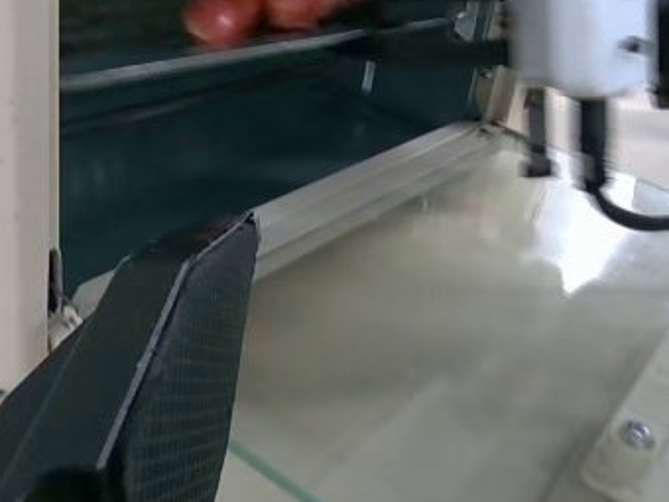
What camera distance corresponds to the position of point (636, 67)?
0.238 meters

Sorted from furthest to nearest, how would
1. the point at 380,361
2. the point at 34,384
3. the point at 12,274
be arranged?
the point at 380,361
the point at 12,274
the point at 34,384

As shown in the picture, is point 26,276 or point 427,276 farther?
point 427,276

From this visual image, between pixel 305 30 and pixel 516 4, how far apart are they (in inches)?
3.19

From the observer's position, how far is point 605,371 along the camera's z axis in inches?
11.33

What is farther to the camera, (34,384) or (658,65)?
(658,65)

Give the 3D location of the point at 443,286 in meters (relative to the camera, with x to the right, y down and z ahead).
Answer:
(0.046, 0.015, 0.326)

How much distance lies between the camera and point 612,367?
29.0 cm

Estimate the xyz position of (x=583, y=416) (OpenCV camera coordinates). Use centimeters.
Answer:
(8.6, 5.7, 26.5)

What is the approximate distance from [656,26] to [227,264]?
209 millimetres

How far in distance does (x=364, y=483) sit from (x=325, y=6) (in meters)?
0.176

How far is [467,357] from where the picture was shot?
288mm

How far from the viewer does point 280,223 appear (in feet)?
0.931

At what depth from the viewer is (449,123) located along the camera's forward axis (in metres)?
0.430

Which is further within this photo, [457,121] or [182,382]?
[457,121]

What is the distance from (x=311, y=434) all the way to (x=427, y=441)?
0.037m

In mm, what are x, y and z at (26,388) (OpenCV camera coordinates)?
(-26, 11, 68)

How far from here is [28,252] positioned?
192mm

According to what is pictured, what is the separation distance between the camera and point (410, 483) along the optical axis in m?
0.235

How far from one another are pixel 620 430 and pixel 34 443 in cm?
23.6

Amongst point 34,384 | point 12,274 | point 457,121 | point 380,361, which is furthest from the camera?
point 457,121

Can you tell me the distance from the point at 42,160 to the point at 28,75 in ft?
0.069

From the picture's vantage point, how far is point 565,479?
0.788ft
